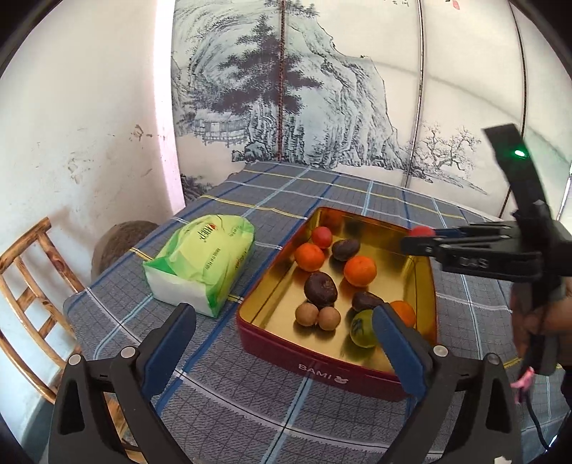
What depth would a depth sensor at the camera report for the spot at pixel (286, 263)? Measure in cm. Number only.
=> 27
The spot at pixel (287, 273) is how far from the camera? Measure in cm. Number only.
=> 28
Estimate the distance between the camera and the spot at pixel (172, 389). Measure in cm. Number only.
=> 15
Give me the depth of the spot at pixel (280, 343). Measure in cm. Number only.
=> 16
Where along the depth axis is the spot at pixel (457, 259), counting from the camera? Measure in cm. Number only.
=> 12
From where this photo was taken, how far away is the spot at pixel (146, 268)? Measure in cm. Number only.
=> 21
